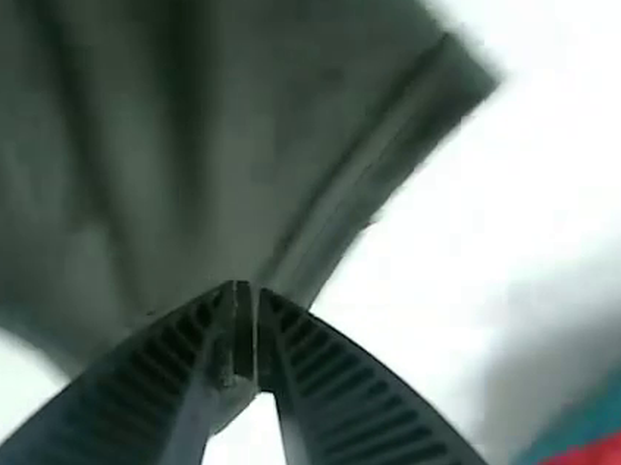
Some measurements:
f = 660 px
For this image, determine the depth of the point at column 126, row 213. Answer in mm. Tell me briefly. Estimated at 194 millimetres.
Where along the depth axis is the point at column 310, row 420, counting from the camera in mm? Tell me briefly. I'd estimate 94 millimetres.
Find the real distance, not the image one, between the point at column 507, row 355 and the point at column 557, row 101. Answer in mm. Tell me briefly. It's about 84 millimetres.
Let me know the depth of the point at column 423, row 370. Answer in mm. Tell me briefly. I'd estimate 222 millimetres.
